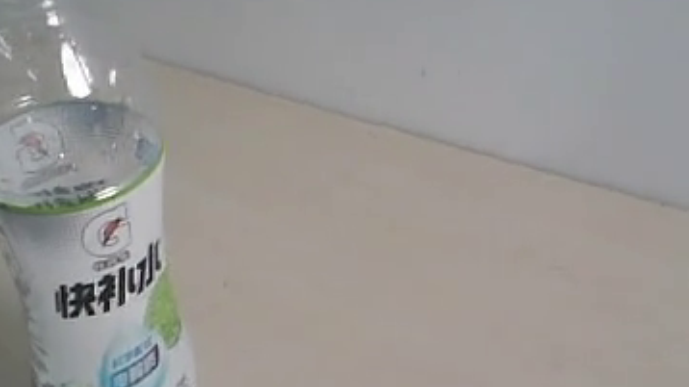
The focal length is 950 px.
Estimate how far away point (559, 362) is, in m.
0.47
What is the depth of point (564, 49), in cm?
52.2
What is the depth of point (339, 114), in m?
0.62
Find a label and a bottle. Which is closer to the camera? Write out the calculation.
Label: at (89, 266), depth: about 31.9 cm
Bottle: at (58, 145), depth: about 28.7 cm
Compare the depths: 28.7 < 31.9
Closer to the camera: bottle
